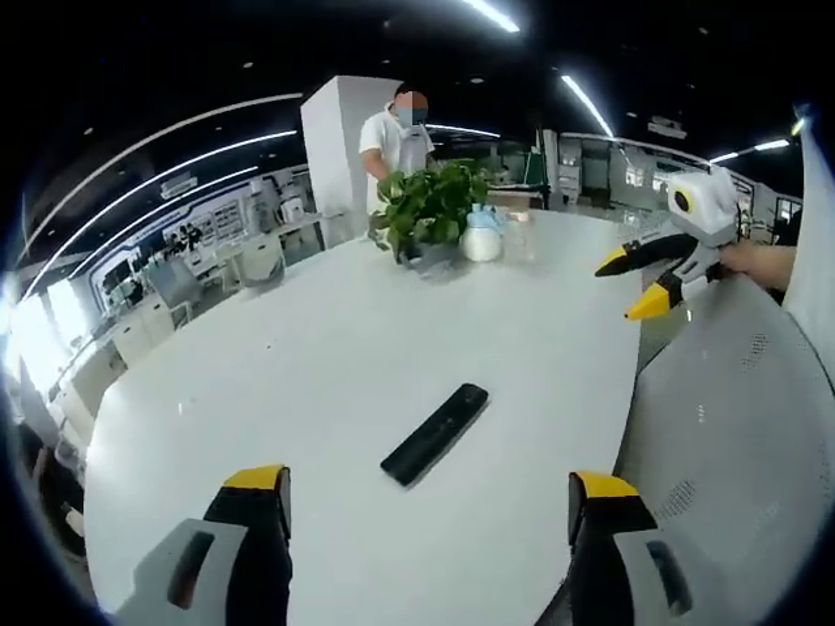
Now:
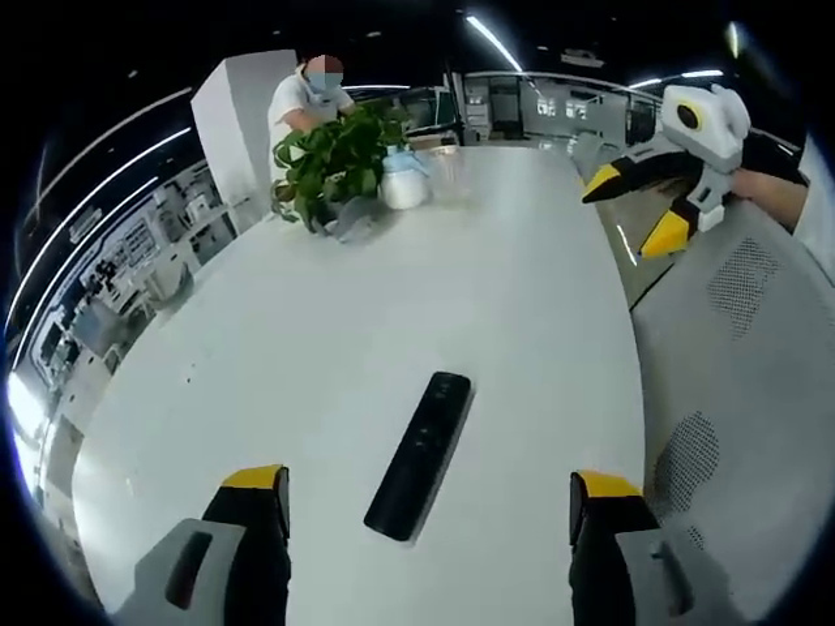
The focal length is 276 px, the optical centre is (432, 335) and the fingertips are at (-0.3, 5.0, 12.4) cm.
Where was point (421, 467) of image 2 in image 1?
[436, 441]
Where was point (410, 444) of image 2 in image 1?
[432, 424]
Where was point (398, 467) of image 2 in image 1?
[419, 436]
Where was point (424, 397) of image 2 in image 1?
[452, 397]
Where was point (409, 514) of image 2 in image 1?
[415, 468]
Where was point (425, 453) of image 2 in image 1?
[442, 433]
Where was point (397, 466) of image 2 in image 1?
[418, 435]
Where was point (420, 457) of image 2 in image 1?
[438, 434]
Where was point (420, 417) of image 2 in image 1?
[445, 410]
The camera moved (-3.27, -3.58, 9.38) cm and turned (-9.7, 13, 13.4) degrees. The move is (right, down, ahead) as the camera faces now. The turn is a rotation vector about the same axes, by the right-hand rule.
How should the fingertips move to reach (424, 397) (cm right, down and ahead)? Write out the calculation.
Match in image 1: (452, 397)
Lens distortion: small
Corrected for the turn = (452, 397) rotated by (9.7, -13, -13.4) degrees = (398, 351)
Shift in y = 351 - 397 = -46 px
Pixels from centre = 351 - 335 = 16 px
Depth = (focal length · move down - pixels from centre · move ahead) / shift = (276 · (-3.58) - 16 · 9.38) / (-46) = (-988.08 - 150.08) / (-46) = -1138.16 / (-46) = 24.7 cm
Right of the camera = (x - centre x) · depth / focal length = (424 - 432) · 24.7 / 276 = -0.7 cm
Down from the camera = (y - centre y) · depth / focal length = (397 - 335) · 24.7 / 276 = 5.5 cm
Offset = (right, down, depth) - fingertips = (-0.7, 5.5, 24.7) - (-0.3, 5.0, 12.4) = (-0.4, 0.5, 12.3) cm
Between the fingers? no
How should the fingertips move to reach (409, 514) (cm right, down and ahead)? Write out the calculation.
Match in image 1: (415, 468)
Lens distortion: too large to triangulate
Estimated depth ≈ 17.2 cm
Right of the camera ≈ -1.7 cm
Down from the camera ≈ 13.2 cm
Offset = (right, down, depth) - fingertips = (-1.7, 13.2, 17.2) - (-0.3, 5.0, 12.4) = (-1.4, 8.2, 4.8) cm
Between the fingers? no
